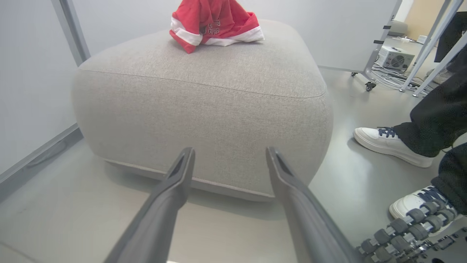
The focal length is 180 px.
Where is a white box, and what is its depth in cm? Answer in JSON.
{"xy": [396, 56], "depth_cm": 144.7}
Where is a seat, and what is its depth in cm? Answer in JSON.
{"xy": [204, 109], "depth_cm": 28.8}
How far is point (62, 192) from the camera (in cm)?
44.8
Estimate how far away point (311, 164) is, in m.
0.311
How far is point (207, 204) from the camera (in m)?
0.452
